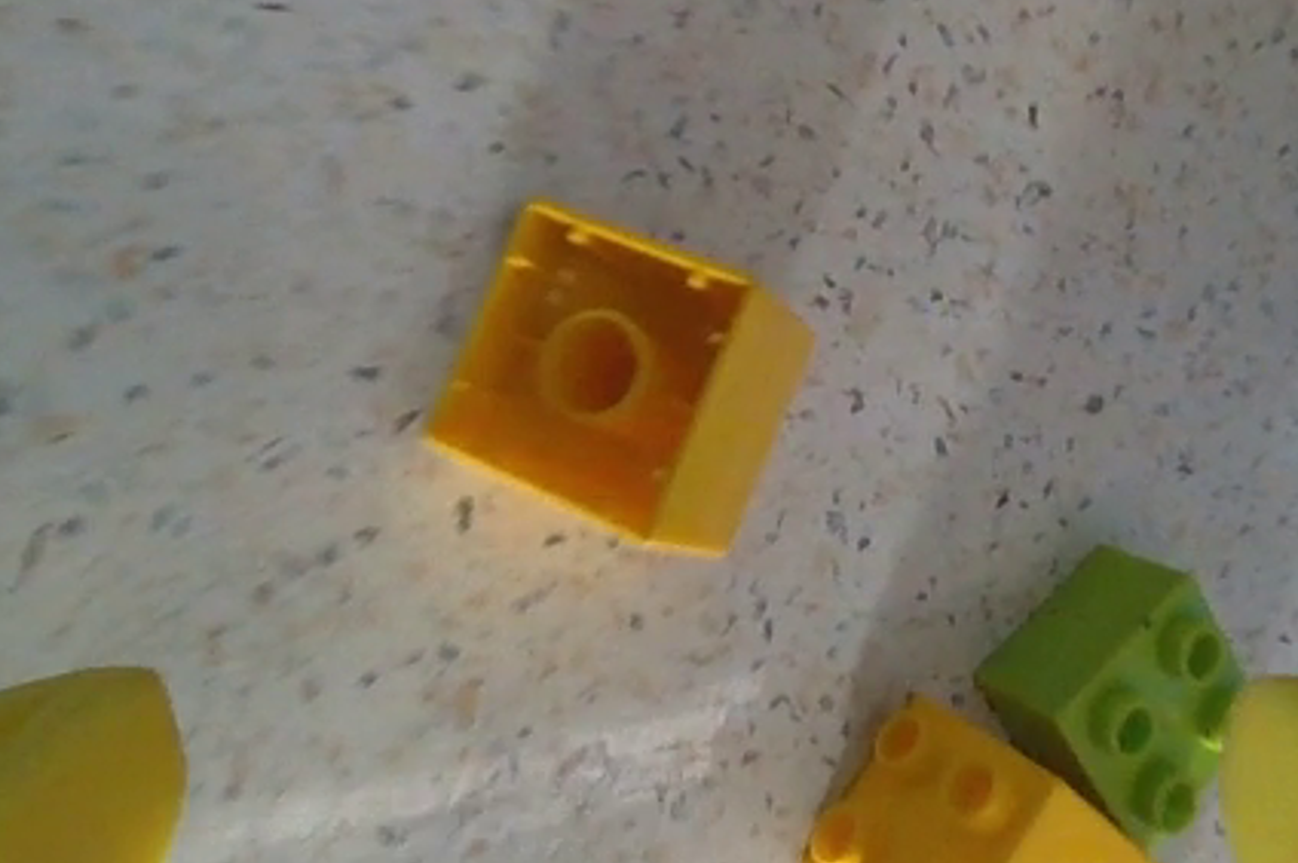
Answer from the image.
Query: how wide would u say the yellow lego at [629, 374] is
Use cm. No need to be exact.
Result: 4 cm
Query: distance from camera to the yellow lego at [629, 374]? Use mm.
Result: 137 mm
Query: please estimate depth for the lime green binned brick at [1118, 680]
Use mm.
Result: 175 mm
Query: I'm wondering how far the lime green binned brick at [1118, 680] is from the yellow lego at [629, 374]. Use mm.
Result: 93 mm
